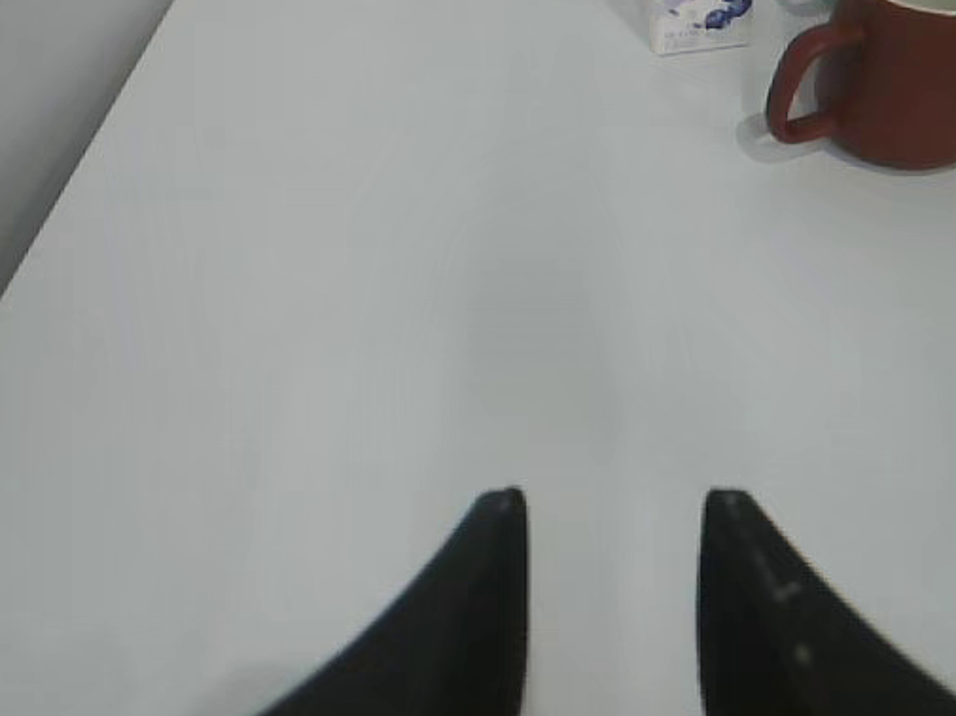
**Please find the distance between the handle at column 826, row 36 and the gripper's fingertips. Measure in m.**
0.335 meters.

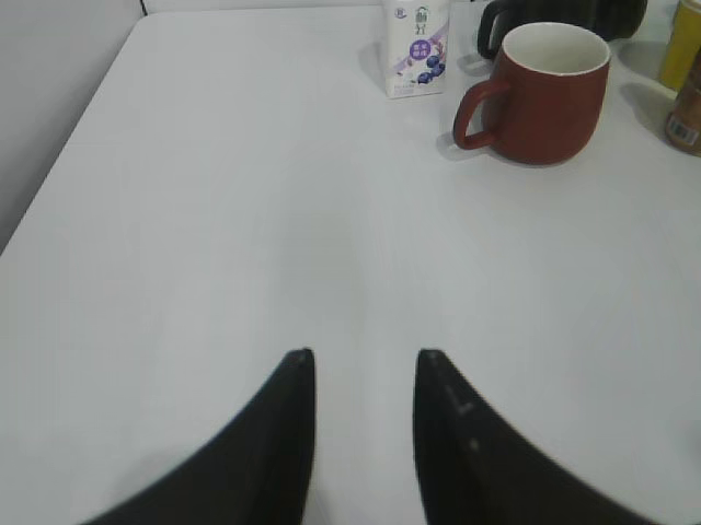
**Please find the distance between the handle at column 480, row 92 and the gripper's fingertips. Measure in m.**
0.330 meters.

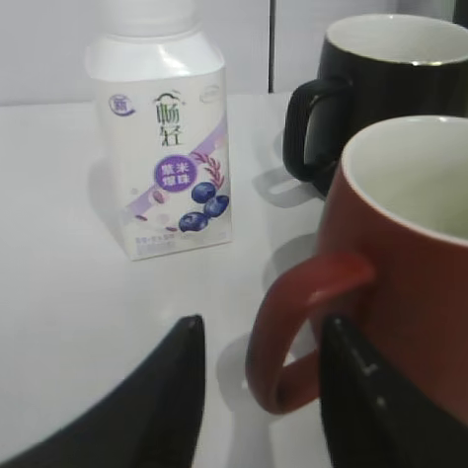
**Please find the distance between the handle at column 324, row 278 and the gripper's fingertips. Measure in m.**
0.033 meters.

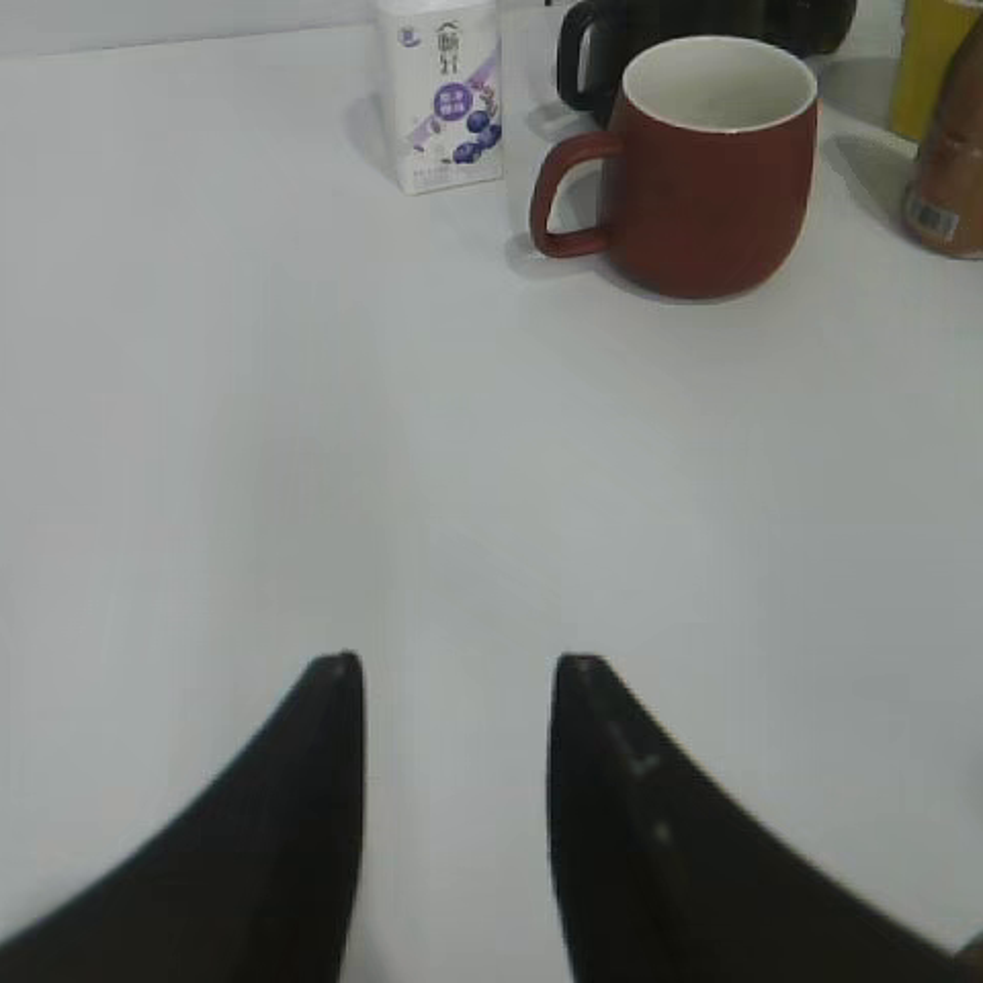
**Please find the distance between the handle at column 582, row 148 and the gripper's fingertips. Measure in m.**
0.344 meters.

